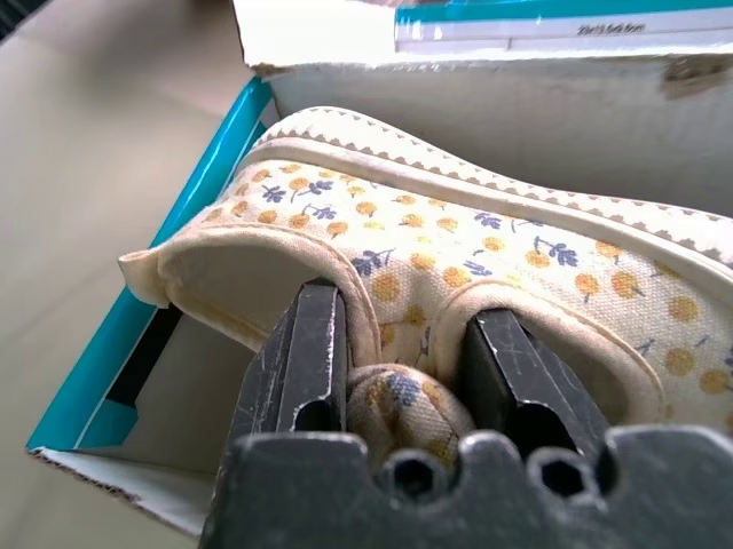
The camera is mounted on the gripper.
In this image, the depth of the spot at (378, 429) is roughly 7.6 cm.
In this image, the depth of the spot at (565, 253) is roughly 10.3 cm.
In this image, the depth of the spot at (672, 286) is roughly 9.8 cm.
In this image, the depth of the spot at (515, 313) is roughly 8.8 cm.
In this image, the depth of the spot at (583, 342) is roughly 8.9 cm.
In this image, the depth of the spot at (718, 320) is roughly 9.3 cm.
